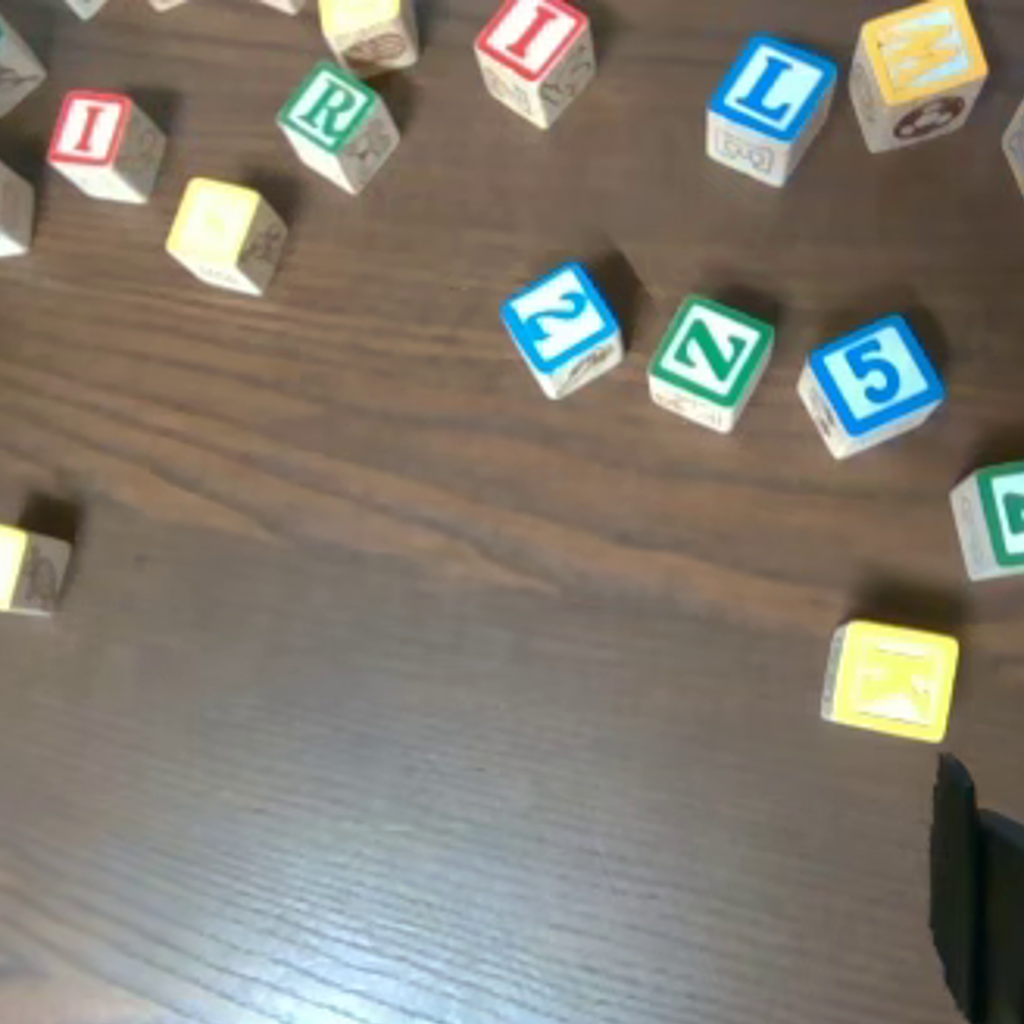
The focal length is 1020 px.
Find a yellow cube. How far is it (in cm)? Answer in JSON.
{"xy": [888, 688], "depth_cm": 29.2}
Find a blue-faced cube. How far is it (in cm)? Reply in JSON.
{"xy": [769, 104], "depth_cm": 32.3}
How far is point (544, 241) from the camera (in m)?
0.37
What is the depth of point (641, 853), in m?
0.33
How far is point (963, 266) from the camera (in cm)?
32.9
